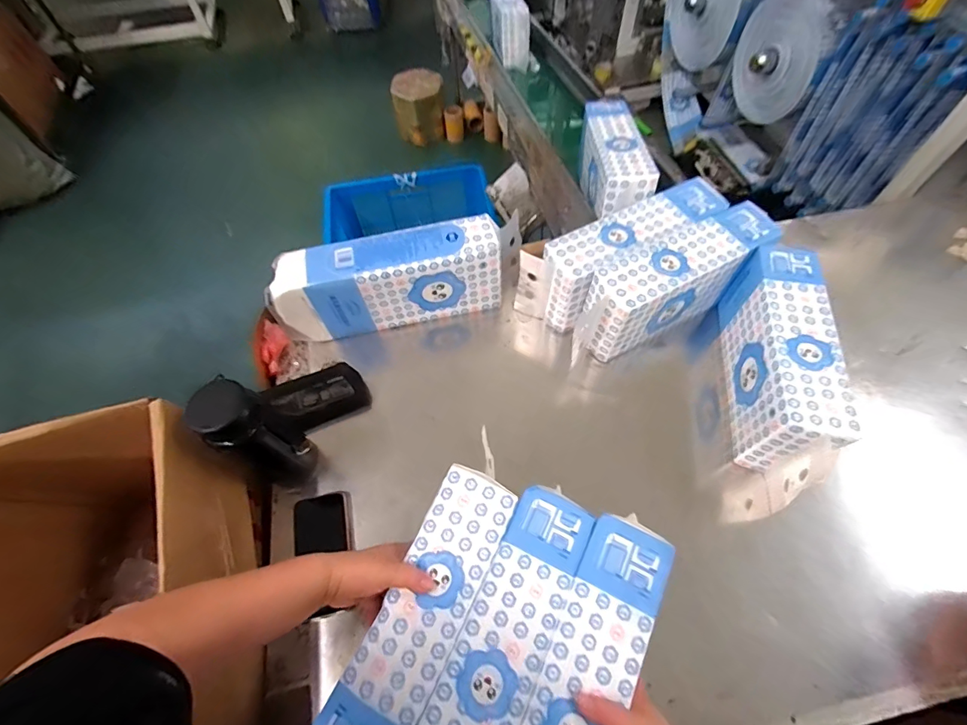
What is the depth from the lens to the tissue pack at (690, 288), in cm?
77.6
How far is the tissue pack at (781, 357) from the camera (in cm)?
70.7
